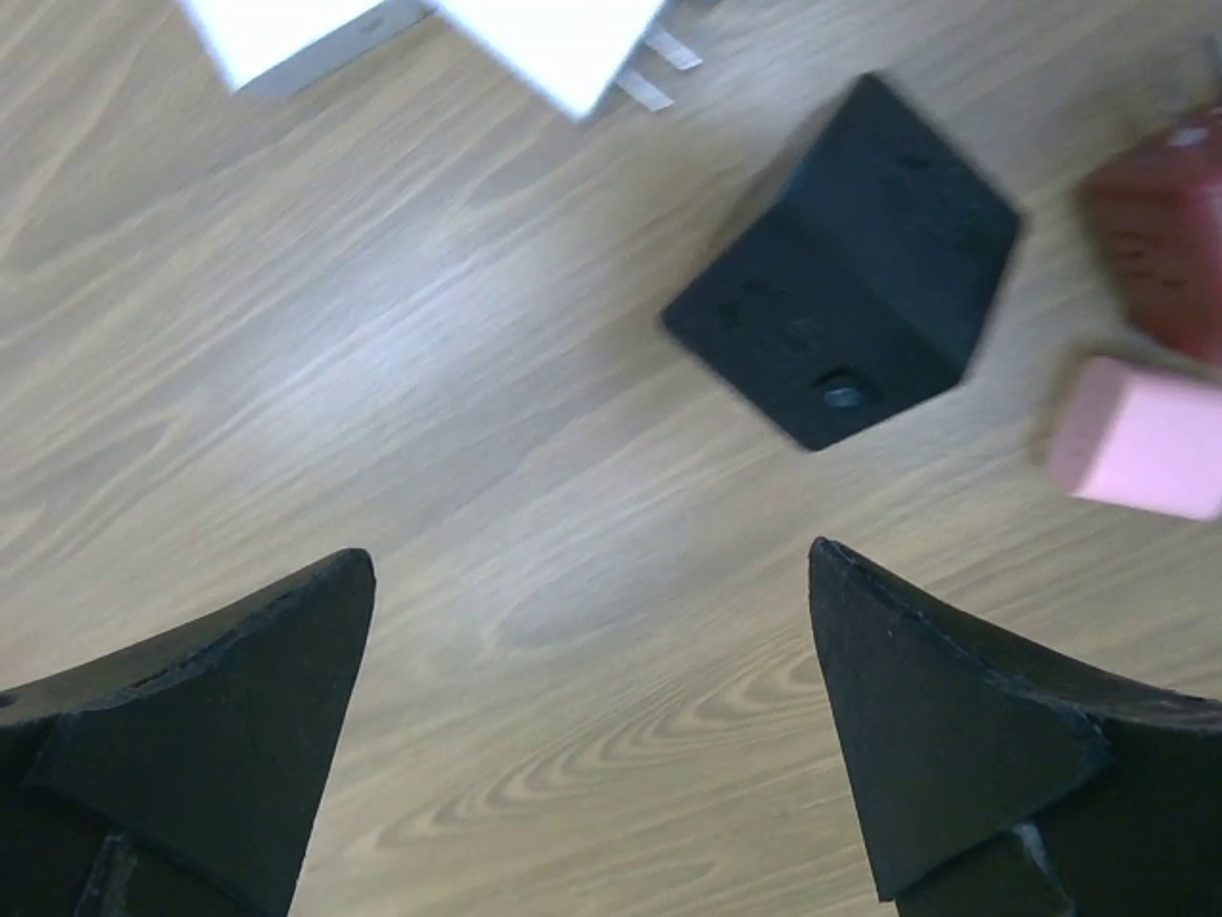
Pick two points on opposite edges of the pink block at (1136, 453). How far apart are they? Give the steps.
True span ≈ 4.4 cm
Opposite edges: (1127, 507), (1152, 368)
Span in the image = √((1152 - 1127)² + (507 - 368)²) = 141 px
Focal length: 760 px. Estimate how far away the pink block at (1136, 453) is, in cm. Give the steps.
Depth = focal length × true span / span in the image = 760 × 4.4 / 141 = 23.7 cm
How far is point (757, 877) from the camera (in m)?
0.341
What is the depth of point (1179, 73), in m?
0.214
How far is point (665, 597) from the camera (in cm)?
29.0
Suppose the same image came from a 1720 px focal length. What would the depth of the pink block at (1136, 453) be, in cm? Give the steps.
Depth = focal length × true span / span in the image = 1720 × 4.4 / 141 = 53.7 cm
